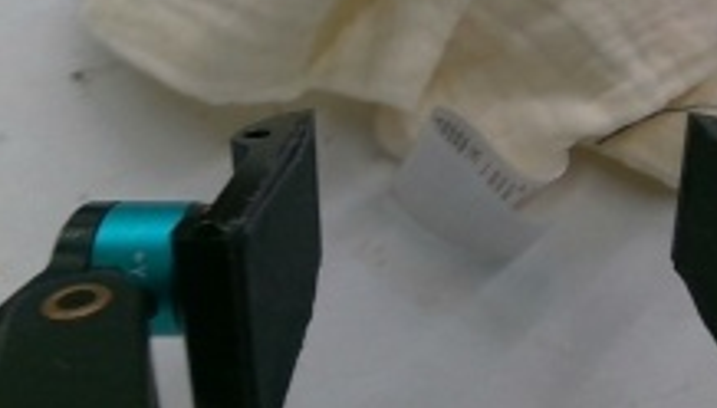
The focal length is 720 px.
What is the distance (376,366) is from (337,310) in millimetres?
16

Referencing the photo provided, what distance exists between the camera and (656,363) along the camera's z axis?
0.540ft

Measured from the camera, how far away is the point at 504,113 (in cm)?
17.6

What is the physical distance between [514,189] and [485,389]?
0.151 ft

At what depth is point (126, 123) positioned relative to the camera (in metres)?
0.20

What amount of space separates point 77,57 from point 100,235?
6.10 inches

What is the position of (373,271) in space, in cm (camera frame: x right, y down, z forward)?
(0.4, 1.6, 17.8)

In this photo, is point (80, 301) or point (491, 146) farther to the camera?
point (491, 146)

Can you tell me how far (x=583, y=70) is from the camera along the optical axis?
171 millimetres

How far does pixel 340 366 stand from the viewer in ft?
0.54

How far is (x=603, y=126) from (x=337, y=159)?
71mm

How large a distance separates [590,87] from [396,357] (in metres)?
0.08

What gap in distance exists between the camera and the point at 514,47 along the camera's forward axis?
17.5 cm

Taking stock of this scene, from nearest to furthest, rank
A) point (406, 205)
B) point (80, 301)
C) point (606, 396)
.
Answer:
point (80, 301) < point (606, 396) < point (406, 205)

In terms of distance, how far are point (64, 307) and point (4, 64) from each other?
172 millimetres

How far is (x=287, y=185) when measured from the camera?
0.08 m

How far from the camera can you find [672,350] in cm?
16.6

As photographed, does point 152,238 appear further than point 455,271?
No

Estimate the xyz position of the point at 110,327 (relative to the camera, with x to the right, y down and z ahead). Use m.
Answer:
(-0.022, 0.011, 0.067)

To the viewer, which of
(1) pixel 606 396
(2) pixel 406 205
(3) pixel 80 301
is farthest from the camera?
(2) pixel 406 205

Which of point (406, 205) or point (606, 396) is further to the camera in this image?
point (406, 205)

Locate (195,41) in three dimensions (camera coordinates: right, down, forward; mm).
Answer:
(-41, -42, 184)

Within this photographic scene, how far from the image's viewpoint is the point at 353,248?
0.18 meters
